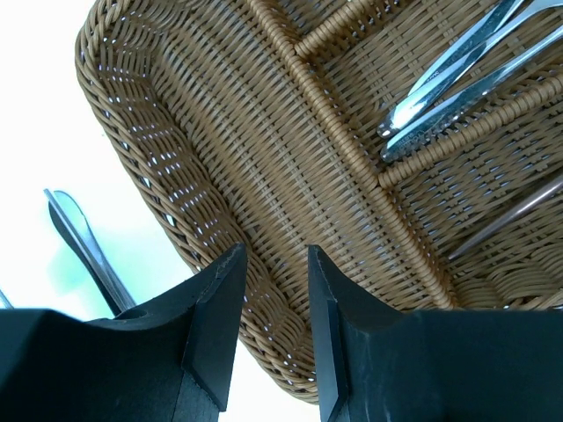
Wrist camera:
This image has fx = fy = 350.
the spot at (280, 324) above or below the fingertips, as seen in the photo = below
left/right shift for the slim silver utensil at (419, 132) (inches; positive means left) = -3.5
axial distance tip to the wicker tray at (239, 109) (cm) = 13.7
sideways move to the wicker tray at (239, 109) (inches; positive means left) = 1.2
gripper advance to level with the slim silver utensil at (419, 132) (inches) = 3.8
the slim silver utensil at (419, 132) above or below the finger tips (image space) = above
